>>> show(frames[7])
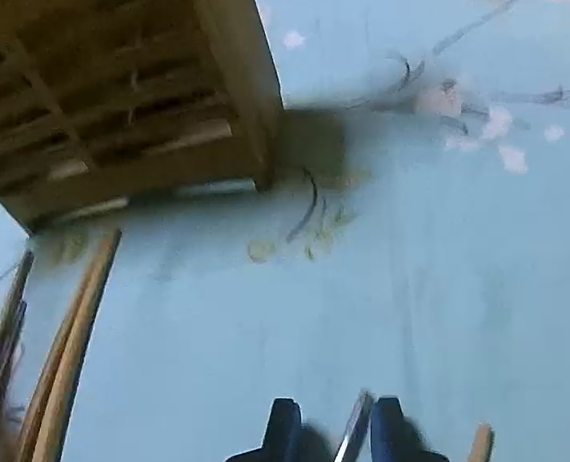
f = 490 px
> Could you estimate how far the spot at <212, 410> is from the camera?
Roughly 13.8 cm from the viewpoint.
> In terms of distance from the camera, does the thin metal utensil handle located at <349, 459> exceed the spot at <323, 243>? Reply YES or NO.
NO.
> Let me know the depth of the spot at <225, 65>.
The depth is 16.9 cm.
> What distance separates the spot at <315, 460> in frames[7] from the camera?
Roughly 11.8 cm from the viewpoint.
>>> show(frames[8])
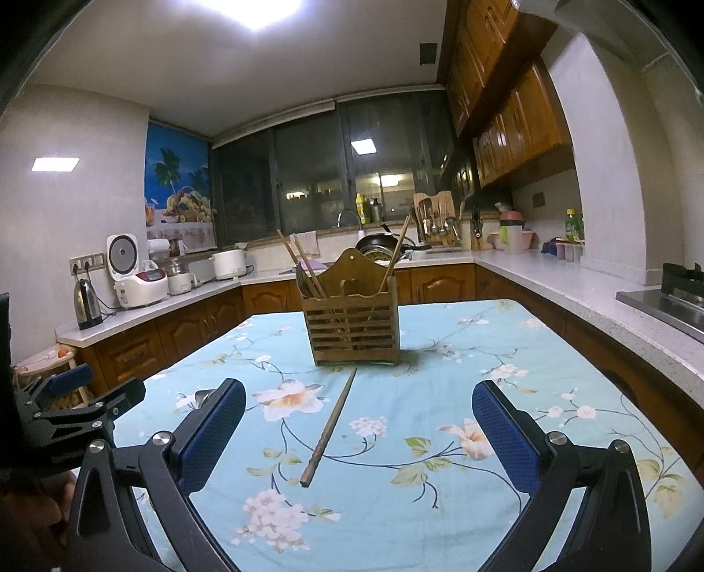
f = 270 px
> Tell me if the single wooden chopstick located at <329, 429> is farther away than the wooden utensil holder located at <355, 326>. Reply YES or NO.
NO.
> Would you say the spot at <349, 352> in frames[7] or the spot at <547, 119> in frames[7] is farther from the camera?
Looks like the spot at <547, 119> in frames[7].
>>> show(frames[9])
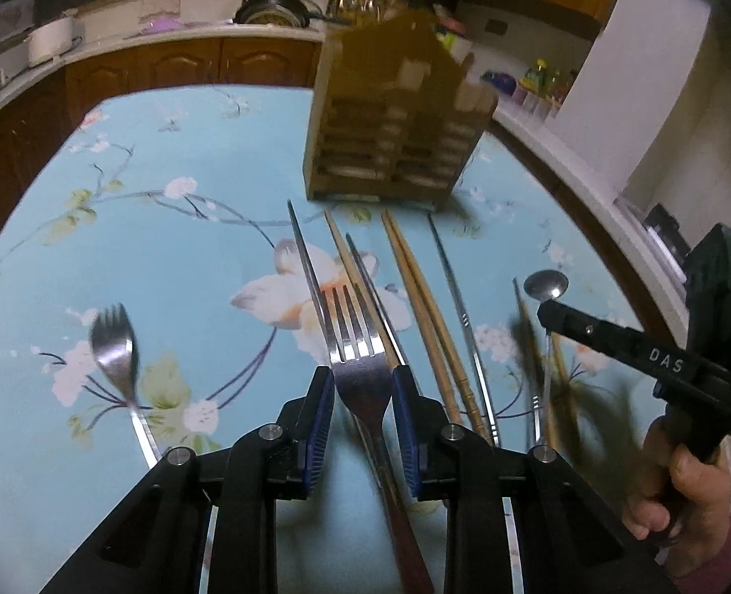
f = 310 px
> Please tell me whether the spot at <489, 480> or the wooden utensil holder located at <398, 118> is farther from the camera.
My answer is the wooden utensil holder located at <398, 118>.
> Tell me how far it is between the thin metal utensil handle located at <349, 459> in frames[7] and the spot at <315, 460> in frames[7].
Close to 0.9 cm.
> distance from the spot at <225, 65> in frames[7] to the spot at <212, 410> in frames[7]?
My estimate is 11.5 cm.
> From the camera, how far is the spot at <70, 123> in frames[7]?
18.7 cm, roughly.
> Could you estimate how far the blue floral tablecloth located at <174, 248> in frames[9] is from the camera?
Looks like 18.8 cm.
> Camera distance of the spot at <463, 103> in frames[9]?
That's 21.1 cm.
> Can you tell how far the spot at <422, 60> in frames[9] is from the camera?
22.2 cm from the camera.
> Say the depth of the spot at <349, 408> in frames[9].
About 12.5 cm from the camera.
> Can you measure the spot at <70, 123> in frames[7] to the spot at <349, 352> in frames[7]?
Around 14.2 cm, point to point.
